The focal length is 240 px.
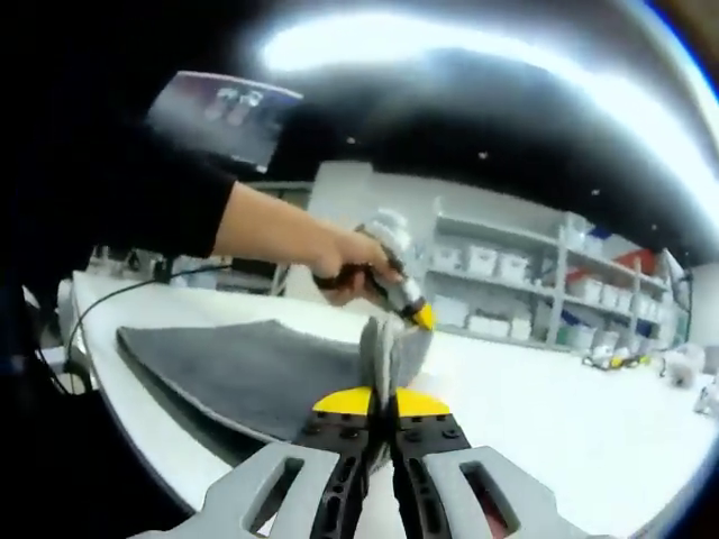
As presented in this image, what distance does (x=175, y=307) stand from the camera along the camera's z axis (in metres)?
0.38

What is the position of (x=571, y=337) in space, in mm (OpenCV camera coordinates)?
(2413, 709, 2113)

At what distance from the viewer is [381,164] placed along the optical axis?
10.017ft

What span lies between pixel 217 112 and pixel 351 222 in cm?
247.9

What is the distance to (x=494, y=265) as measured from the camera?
218.9cm

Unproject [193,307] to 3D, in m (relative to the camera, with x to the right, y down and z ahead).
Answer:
(-0.412, 0.063, 0.428)

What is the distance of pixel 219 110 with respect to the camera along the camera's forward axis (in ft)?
1.77

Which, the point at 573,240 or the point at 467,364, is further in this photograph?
the point at 573,240

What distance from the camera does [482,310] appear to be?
2.67 meters

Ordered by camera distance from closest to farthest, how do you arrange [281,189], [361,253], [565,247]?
[361,253], [565,247], [281,189]

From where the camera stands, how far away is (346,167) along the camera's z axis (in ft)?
10.12

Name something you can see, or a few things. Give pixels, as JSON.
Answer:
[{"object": "dark sleeve", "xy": [112, 191]}, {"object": "white table", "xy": [563, 414]}, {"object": "grey towel", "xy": [242, 371]}, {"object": "black cable", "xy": [123, 290]}]

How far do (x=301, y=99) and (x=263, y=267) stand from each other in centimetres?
302.6

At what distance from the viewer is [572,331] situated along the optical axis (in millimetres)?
2116

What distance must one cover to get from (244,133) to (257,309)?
0.59 metres

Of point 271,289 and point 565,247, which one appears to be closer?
point 565,247

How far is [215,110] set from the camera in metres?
0.53

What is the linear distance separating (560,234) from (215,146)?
3.20 metres
